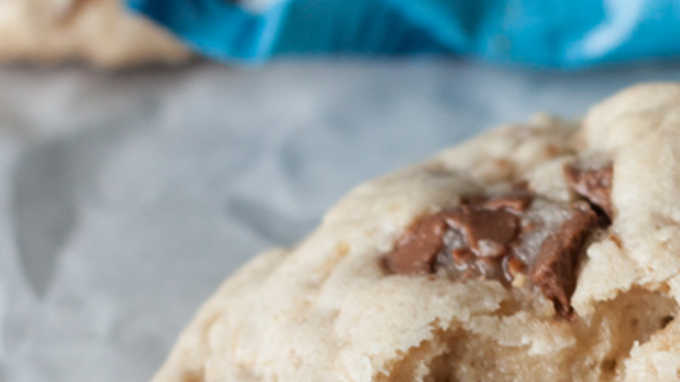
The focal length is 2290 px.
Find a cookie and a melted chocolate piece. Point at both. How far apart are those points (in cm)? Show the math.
Cookie: at (585, 377), depth ≈ 18.2 cm
Melted chocolate piece: at (502, 244), depth ≈ 18.4 cm
Gap in the image plane ≈ 1.3 cm
Depth gap = 18.4 − 18.2 = 0.2 cm
Total distance = √(gap in the image plane² + depth gap²) = √(1.3² + 0.2²) = 1.3 cm
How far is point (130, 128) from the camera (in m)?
0.251
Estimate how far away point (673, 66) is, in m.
0.260
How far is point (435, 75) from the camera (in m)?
0.260
